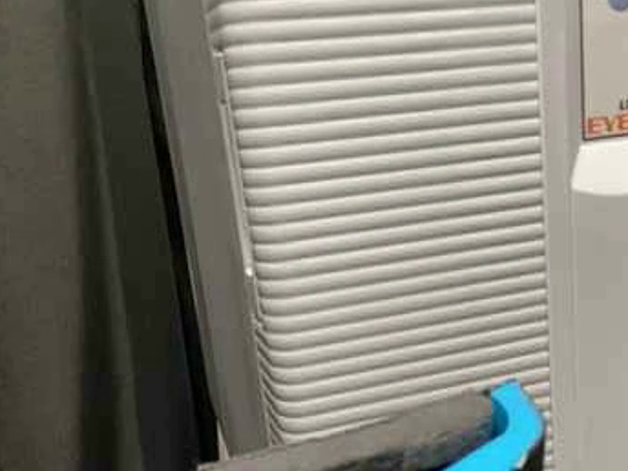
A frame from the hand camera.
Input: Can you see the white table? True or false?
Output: False
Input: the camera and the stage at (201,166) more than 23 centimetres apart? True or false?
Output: I can't find the stage in this picture.
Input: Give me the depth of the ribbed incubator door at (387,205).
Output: Around 32.4 centimetres
